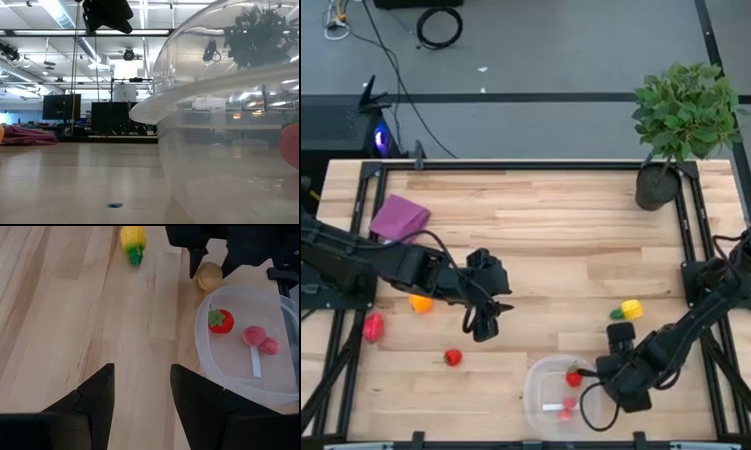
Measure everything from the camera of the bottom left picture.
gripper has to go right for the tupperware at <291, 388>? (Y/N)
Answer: Y
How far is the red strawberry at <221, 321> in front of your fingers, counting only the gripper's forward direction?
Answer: 20.9 centimetres
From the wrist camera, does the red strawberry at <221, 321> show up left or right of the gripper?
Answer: right
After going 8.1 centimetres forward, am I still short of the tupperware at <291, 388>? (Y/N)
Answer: Y
